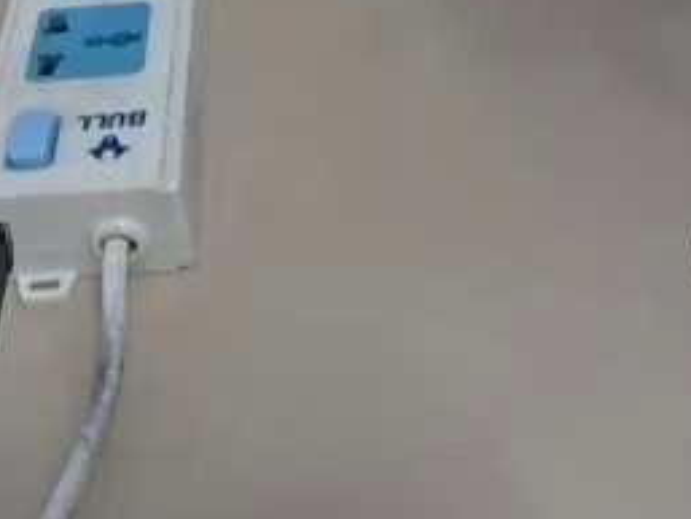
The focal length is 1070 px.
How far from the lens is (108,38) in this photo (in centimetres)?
28.8

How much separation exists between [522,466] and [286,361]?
60mm

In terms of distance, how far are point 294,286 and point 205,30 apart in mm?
108

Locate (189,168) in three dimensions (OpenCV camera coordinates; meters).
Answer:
(-0.042, -0.024, 0.278)

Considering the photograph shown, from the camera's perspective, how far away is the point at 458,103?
0.317 m

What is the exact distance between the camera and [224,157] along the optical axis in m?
0.304

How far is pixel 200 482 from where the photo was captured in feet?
0.786

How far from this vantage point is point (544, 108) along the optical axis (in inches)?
12.37

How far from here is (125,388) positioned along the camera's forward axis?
25.6cm

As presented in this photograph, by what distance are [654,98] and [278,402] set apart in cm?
14.8

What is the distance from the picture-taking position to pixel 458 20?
0.342m

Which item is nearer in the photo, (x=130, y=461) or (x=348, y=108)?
(x=130, y=461)

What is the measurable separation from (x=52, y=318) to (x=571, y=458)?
0.131m

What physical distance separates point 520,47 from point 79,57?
137 mm

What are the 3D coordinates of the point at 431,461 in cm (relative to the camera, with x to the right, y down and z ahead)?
(1.9, 4.5, 24.3)

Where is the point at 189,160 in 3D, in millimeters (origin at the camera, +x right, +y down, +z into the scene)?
(-42, -27, 279)

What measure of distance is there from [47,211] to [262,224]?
5.9 centimetres

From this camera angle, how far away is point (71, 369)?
0.259 meters

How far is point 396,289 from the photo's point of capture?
27.3 cm
